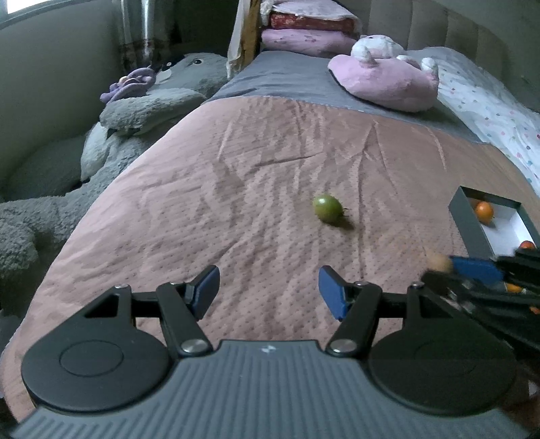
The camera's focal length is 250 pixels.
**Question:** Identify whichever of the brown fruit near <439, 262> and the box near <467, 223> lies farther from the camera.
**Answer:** box

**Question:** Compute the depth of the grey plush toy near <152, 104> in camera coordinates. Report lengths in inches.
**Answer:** 28

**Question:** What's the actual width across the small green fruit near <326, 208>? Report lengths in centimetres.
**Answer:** 4

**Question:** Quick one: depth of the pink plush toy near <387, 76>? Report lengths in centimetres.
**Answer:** 52

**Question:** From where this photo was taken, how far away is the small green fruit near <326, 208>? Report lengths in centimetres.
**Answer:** 28

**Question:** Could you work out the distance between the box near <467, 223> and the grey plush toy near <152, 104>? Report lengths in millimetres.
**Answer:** 862

